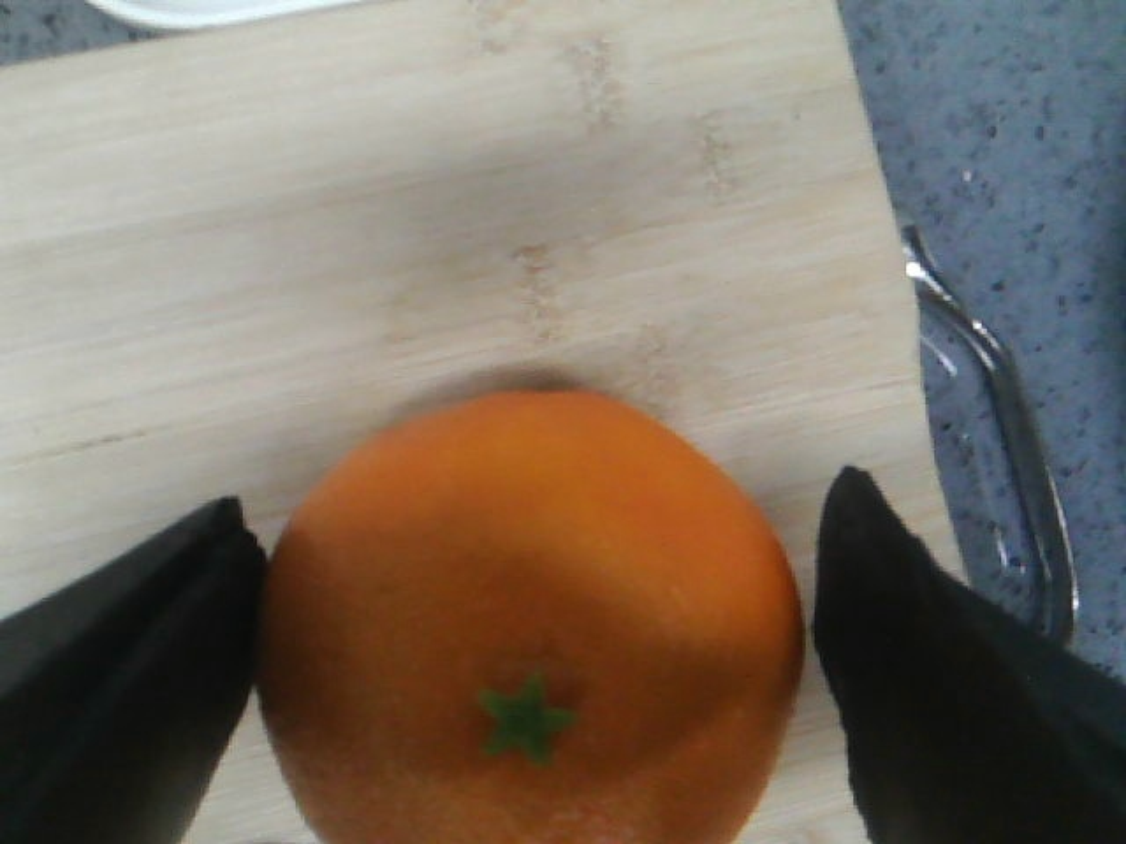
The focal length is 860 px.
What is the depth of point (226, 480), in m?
0.153
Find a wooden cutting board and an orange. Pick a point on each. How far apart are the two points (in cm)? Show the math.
Wooden cutting board: at (291, 232), depth ≈ 15.8 cm
Orange: at (533, 619), depth ≈ 9.8 cm
Difference in the image plane ≈ 7.2 cm
Depth difference = 15.8 − 9.8 = 6.0 cm
Straight-line distance = √(difference in the image plane² + depth difference²) = √(7.2² + 6.0²) = 9.4 cm
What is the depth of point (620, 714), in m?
0.098
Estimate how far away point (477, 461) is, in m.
0.107
